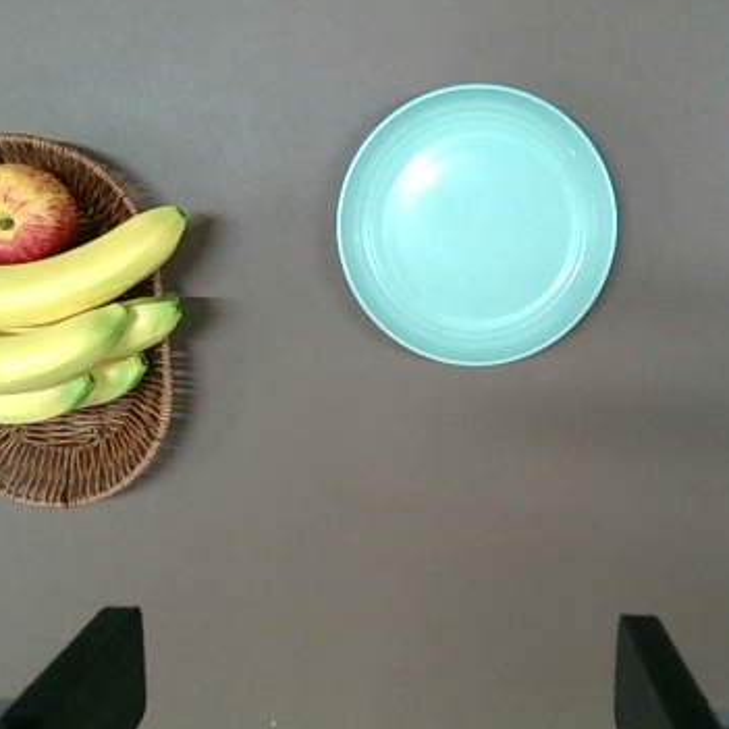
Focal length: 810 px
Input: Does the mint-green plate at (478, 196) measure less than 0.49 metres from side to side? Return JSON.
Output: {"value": true}
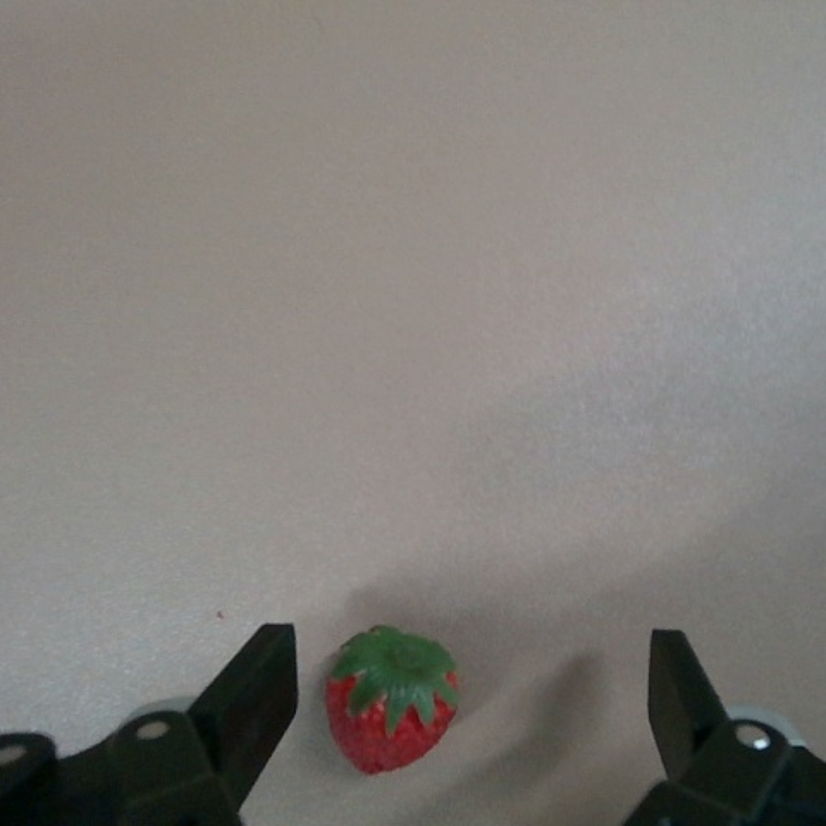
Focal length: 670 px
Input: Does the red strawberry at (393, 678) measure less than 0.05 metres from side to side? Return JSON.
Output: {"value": true}
